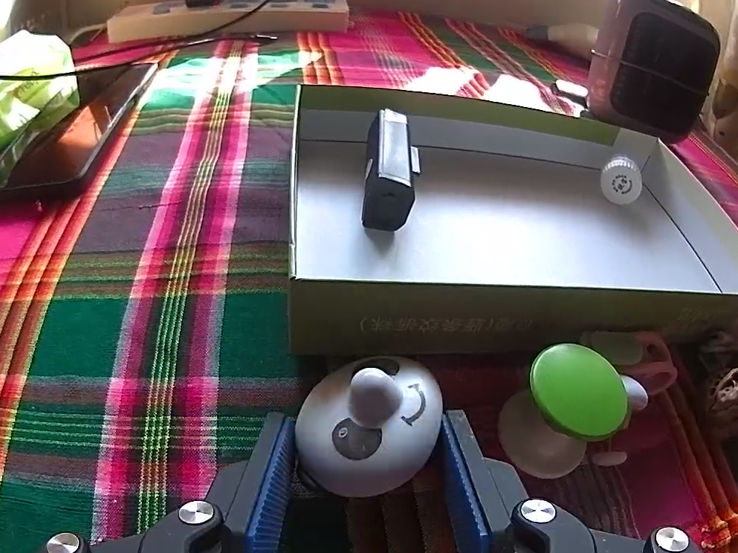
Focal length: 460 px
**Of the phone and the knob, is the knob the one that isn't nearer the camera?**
no

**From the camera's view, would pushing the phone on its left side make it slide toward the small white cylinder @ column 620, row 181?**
yes

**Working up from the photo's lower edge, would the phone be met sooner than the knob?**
no

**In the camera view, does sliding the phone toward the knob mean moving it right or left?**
right

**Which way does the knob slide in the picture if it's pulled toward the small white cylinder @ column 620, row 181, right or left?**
right

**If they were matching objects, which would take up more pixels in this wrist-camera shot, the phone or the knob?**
the knob

